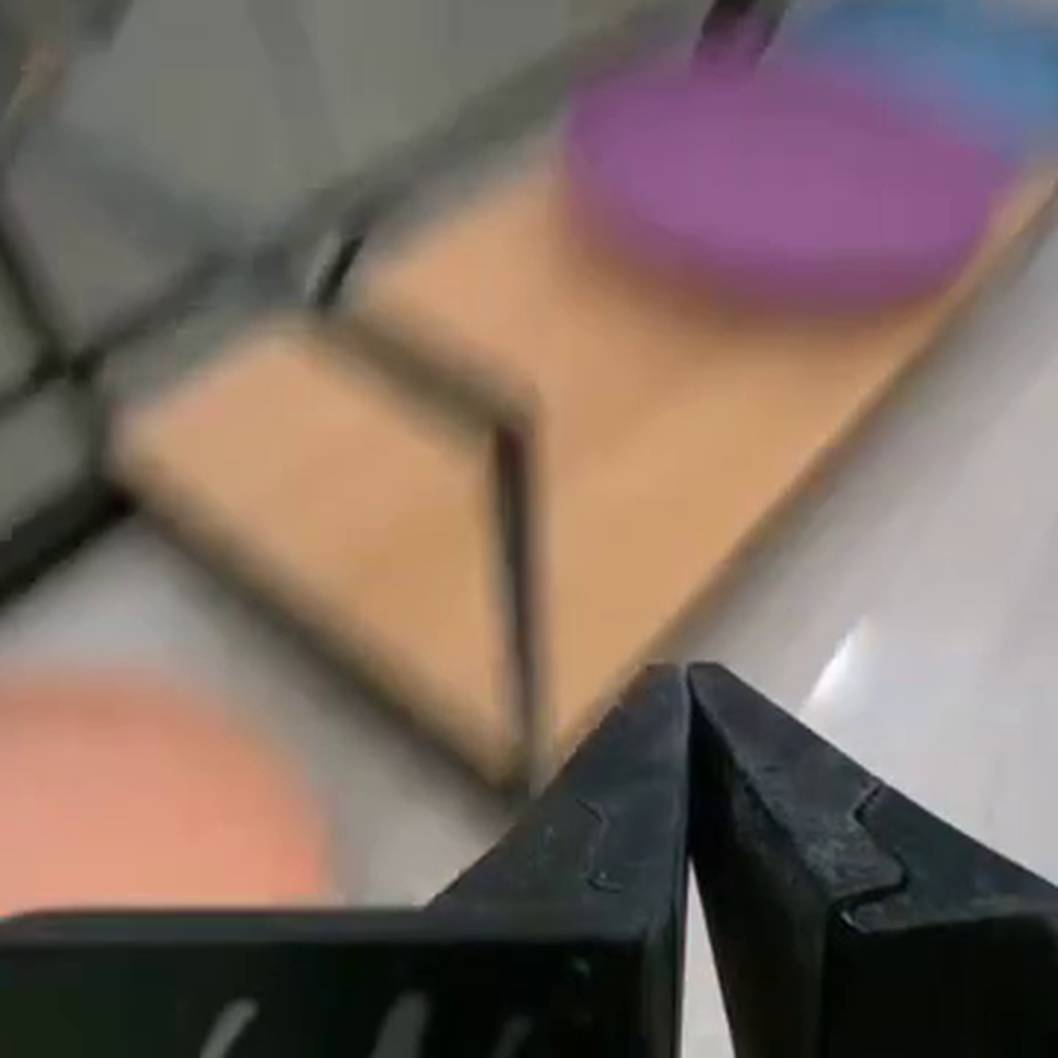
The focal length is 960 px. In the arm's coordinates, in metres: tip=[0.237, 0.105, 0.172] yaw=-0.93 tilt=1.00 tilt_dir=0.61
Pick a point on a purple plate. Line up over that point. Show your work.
Purple plate: pixel (765, 177)
Going straight down, the gripper lands at: (616, 1022)
Offset right in the image ≈ 0.060 m
Offset up in the image ≈ 0.300 m
Image right, in the arm's axes = (cos(yaw), sin(yaw)) = (cos(-0.93), sin(-0.93)) = (0.598, -0.802)
Image up, in the arm's axes = (-sin(yaw), cos(yaw)) = (0.802, 0.598)
Move = offset right × image right + offset up × image up = 0.060 × (0.598, -0.802) + 0.300 × (0.802, 0.598) = (0.276, 0.131) m
New position = tip + move = (0.237, 0.105) + (0.276, 0.131) = (0.513, 0.236) m
Distance to move = √(0.276² + 0.131²) = 0.306 m
Already lined up (within 0.02 m)? 0.306 ≥ 0.02, so no
